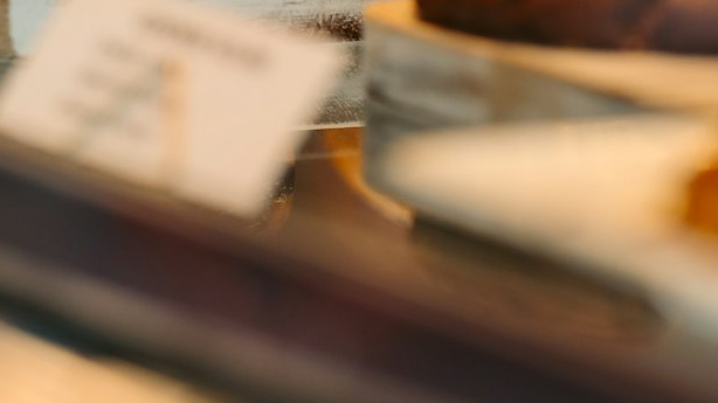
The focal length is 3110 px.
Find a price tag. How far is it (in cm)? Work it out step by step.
Position in the image: (166, 95)
Edges: (8, 74), (313, 116)
Size in the image = √((313 - 8)² + (116 - 74)²) = 308 px
Physical size ≈ 5.5 cm
Depth = focal length × physical size / size in the image = 3110 × 5.5 / 308 = 55.5 cm
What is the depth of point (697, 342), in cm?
50.6
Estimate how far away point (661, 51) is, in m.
0.586
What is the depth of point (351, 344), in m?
0.513
